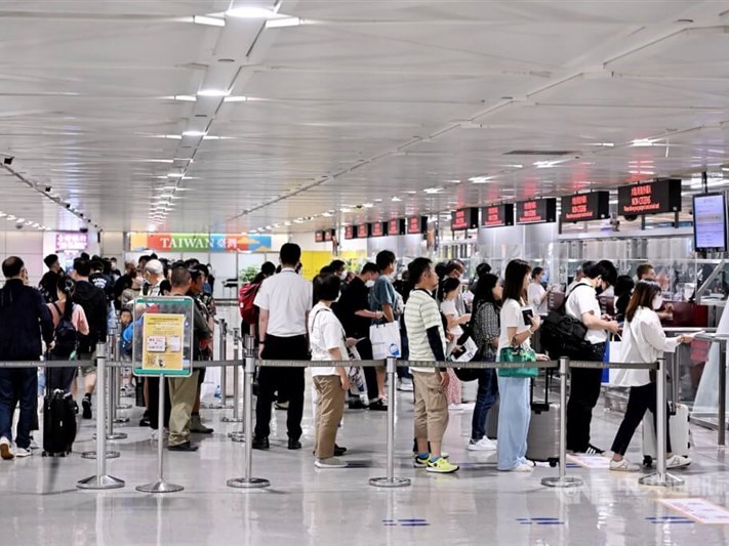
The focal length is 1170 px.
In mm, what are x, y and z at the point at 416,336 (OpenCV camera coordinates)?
(459, 558, 10253)

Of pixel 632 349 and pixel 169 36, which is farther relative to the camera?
pixel 632 349

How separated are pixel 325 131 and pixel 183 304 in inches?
178

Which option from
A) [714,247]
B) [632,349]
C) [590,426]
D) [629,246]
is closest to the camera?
[632,349]

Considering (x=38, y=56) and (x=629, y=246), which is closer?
(x=38, y=56)

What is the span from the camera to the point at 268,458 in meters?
11.1

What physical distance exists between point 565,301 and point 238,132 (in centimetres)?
452

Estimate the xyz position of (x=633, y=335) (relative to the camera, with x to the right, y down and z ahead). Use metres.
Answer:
(2.40, 0.56, 10.40)

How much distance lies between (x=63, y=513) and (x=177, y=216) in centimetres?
2852

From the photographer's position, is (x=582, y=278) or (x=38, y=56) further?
(x=582, y=278)

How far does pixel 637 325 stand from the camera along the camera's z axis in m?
10.3

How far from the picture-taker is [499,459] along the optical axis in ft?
34.7

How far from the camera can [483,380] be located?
38.1 ft

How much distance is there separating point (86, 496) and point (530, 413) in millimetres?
4039

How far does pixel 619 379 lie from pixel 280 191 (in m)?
13.1

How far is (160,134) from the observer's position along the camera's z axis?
1397 centimetres

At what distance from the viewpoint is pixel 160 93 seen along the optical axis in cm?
1058

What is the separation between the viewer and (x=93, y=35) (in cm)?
782

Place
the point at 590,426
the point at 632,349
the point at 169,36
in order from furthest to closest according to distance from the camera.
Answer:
the point at 590,426
the point at 632,349
the point at 169,36

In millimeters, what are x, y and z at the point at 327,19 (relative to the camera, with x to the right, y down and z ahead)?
(-228, -1562, 7214)

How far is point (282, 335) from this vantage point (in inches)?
447

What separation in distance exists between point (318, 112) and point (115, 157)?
5934 mm

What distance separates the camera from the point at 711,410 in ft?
44.8
